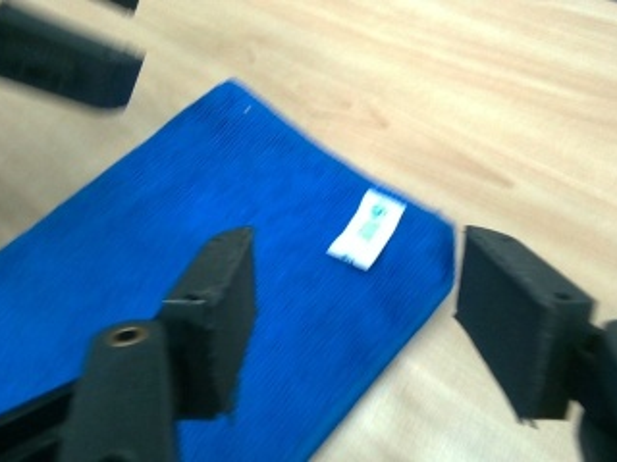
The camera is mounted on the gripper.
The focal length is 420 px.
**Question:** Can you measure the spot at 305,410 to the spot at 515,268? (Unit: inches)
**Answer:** ~4.1 inches

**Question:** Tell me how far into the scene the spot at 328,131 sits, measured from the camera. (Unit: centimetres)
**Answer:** ~22.9 centimetres

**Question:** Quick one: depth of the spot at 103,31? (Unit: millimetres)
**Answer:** ~295 millimetres

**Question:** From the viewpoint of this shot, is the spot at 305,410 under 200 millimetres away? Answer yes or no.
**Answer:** yes

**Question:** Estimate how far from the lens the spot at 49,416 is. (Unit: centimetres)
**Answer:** ~6.6 centimetres

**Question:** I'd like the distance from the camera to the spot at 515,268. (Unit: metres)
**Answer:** ~0.075 metres

